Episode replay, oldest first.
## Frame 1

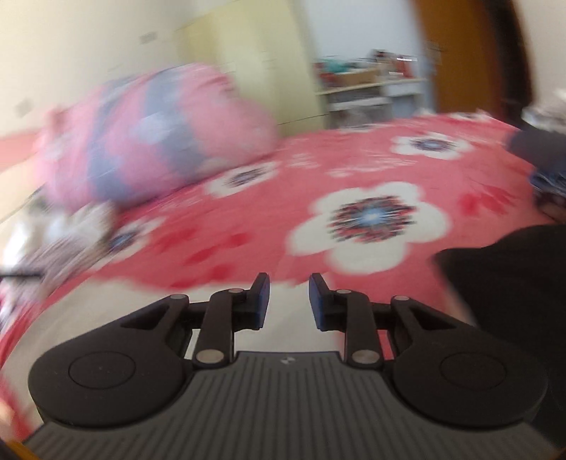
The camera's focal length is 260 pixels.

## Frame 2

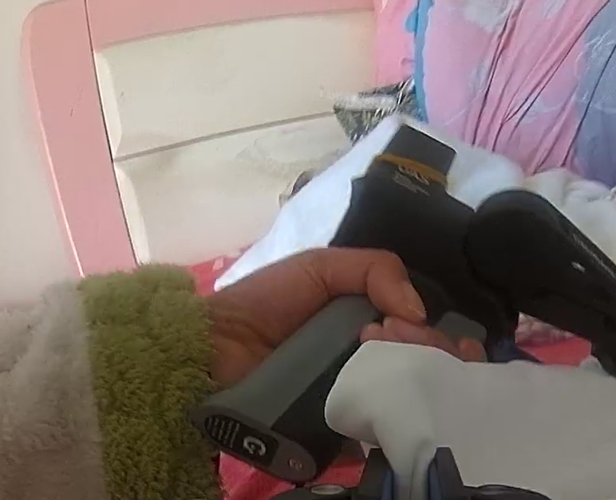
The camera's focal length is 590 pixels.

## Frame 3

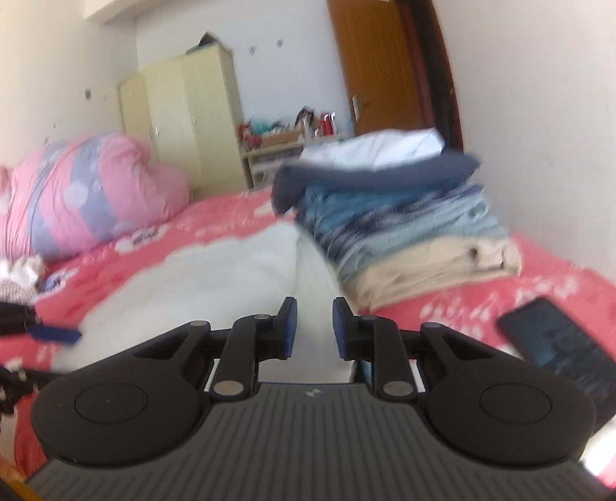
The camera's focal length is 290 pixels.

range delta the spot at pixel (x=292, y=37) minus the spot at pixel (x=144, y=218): 1.192m.
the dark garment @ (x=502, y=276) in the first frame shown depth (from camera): 0.129m.
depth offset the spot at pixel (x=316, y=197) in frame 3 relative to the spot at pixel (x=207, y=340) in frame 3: 0.254m.
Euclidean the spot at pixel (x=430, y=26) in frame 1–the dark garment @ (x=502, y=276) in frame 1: 2.211m.
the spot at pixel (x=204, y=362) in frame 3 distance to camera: 0.075m.
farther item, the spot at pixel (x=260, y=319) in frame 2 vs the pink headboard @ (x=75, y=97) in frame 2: The pink headboard @ (x=75, y=97) in frame 2.
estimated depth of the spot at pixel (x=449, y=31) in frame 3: 1.363m.
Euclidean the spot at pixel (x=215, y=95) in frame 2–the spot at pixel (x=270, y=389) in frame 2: 0.851m.
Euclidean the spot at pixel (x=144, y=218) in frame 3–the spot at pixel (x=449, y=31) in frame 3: 2.046m.
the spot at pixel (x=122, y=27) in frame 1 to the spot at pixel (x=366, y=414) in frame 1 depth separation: 1.224m.
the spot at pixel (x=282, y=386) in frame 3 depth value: 0.058m.
